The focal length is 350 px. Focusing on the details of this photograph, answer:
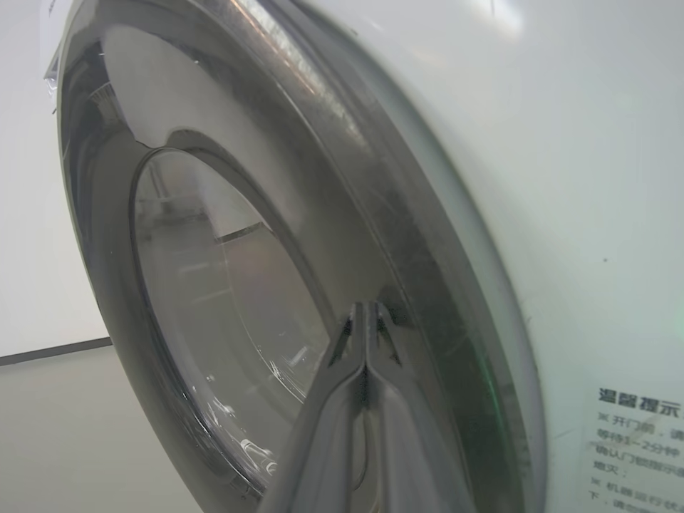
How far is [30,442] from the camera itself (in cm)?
90.9

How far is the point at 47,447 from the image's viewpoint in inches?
34.85

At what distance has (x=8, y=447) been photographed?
893 mm

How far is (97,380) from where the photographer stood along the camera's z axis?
1.162 meters

